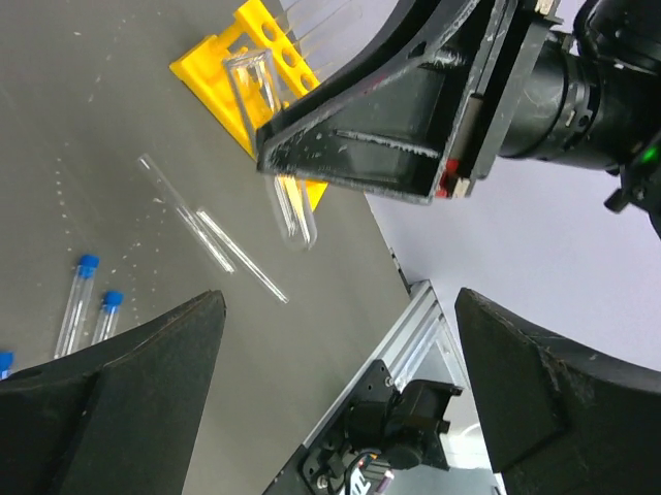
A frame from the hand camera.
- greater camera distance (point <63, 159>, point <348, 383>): point <348, 383>
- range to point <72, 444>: 6.7 cm
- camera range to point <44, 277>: 31.0 cm
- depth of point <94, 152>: 35.5 cm
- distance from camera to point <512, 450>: 9.9 cm
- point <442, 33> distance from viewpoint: 15.6 cm
